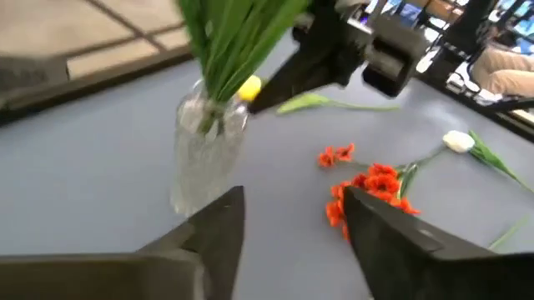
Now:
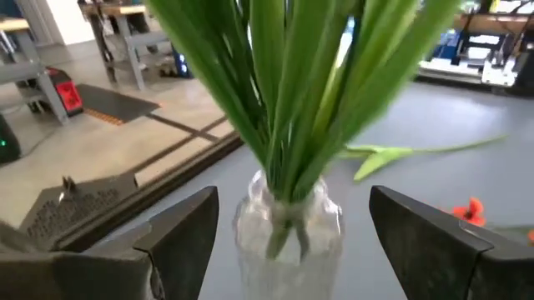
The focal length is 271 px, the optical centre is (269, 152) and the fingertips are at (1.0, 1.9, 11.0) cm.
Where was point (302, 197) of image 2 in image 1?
[224, 100]
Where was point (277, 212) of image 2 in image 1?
[207, 107]
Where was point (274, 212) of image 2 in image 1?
[204, 106]
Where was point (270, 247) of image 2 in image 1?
[199, 128]
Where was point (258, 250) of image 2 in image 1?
[190, 128]
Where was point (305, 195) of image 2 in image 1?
[227, 99]
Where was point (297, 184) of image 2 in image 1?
[221, 91]
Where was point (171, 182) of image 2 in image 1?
[109, 81]
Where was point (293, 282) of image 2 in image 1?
[208, 152]
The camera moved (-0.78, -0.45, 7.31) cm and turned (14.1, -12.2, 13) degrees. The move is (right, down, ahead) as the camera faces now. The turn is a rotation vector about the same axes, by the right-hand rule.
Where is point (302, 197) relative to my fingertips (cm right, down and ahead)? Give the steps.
In image 1: (224, 100)
Lens distortion: small
Without the rotation = (224, 100) rotated by (-14.1, 12.2, -13) degrees = (279, 172)
Disparity in y = 172 - 197 = -25 px
Pixels from centre = 172 - 152 = 20 px
Depth = (focal length * move down - pixels from centre * move ahead) / disparity = (271 * (-0.45) - 20 * 7.31) / (-25) = (-121.95 - 146.2) / (-25) = -268.15 / (-25) = 10.7 cm
Right of the camera = (x - centre x) * depth / focal length = (302 - 269) * 10.7 / 271 = 1.3 cm
Down from the camera = (y - centre y) * depth / focal length = (197 - 152) * 10.7 / 271 = 1.8 cm
Offset = (right, down, depth) - fingertips = (1.3, 1.8, 10.7) - (1.0, 1.9, 11.0) = (0.3, -0.1, -0.3) cm
If I closed now, would that point be between the fingertips? yes
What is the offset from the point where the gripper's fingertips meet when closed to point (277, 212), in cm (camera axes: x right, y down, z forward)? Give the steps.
In image 1: (207, 107)
Lens distortion: small
Without the rotation = (207, 107) rotated by (-14.1, 12.2, -13) degrees = (265, 182)
Disparity in y = 182 - 212 = -30 px
Pixels from centre = 182 - 152 = 30 px
Depth = (focal length * move down - pixels from centre * move ahead) / disparity = (271 * (-0.45) - 30 * 7.31) / (-30) = (-121.95 - 219.3) / (-30) = -341.25 / (-30) = 11.4 cm
Right of the camera = (x - centre x) * depth / focal length = (277 - 269) * 11.4 / 271 = 0.3 cm
Down from the camera = (y - centre y) * depth / focal length = (212 - 152) * 11.4 / 271 = 2.5 cm
Offset = (right, down, depth) - fingertips = (0.3, 2.5, 11.4) - (1.0, 1.9, 11.0) = (-0.7, 0.6, 0.4) cm
If I closed now, would that point be between the fingertips? yes
